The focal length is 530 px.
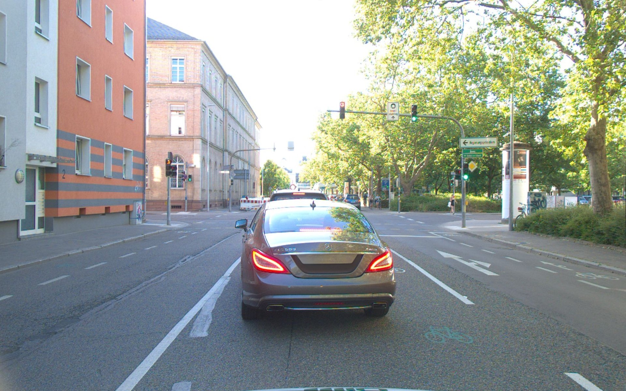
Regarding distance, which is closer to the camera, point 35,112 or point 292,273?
point 292,273

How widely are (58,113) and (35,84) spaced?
1626 mm

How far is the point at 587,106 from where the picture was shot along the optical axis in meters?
17.4

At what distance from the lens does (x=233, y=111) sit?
62561mm

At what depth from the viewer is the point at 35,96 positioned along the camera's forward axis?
53.5 ft

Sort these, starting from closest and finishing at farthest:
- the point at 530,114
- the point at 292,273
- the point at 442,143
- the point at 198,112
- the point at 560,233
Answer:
1. the point at 292,273
2. the point at 560,233
3. the point at 198,112
4. the point at 530,114
5. the point at 442,143

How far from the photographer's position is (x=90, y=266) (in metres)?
11.5

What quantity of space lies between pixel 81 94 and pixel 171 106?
2427cm

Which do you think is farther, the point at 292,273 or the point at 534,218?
the point at 534,218

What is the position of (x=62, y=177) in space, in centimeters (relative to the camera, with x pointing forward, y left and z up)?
(1806, 877, 48)

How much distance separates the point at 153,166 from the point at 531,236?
3297 cm

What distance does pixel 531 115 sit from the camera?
47.7 meters

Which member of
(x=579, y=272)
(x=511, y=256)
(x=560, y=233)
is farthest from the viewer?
(x=560, y=233)

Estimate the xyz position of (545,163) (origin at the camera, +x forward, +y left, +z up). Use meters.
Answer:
(51.32, -22.15, 2.67)

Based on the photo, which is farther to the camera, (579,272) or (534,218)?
(534,218)

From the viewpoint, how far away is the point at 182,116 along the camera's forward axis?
44.4 m

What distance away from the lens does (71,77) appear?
18699mm

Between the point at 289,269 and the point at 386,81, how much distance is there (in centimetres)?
4602

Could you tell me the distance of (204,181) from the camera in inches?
1836

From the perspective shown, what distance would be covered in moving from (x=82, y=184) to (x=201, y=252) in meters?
8.04

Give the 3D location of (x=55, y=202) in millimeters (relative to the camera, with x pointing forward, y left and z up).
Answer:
(17825, 8897, -342)

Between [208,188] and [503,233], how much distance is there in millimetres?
31903

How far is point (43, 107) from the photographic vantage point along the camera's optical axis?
17.2 meters
